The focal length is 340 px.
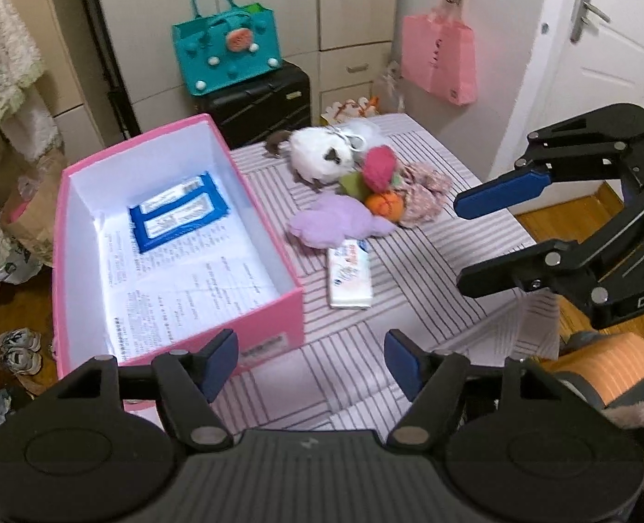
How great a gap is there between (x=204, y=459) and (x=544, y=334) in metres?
0.550

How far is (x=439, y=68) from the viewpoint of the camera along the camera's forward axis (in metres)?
0.948

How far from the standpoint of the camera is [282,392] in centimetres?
30.4

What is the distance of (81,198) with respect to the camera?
0.369 metres

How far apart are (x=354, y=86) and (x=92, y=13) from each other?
3.563 ft

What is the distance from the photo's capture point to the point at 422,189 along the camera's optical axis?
0.415m

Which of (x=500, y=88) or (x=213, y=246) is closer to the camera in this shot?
(x=213, y=246)

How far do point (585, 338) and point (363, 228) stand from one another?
91.5 cm

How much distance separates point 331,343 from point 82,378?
0.276 m

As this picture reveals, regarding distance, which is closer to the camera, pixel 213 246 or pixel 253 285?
pixel 253 285

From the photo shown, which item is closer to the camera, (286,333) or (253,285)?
(286,333)

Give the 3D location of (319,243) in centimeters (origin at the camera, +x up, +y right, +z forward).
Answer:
(1.8, -0.2, 36.1)

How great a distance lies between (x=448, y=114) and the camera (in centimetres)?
109.4

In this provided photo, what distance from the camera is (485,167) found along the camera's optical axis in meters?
1.047

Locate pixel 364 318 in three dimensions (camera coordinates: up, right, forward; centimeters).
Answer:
(-5.8, 4.4, 35.2)

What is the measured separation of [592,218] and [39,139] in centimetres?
236.4

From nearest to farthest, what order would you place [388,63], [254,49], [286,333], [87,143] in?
[286,333] → [254,49] → [87,143] → [388,63]

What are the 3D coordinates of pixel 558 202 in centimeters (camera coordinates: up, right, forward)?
(27.4, 114.0, 135.3)

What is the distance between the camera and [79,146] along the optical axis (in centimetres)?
100.6

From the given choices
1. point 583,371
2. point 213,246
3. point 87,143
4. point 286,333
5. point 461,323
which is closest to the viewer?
point 286,333

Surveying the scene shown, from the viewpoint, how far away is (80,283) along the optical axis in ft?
0.964

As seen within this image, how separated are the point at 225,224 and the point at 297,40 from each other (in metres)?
0.960

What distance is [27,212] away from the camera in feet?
2.385
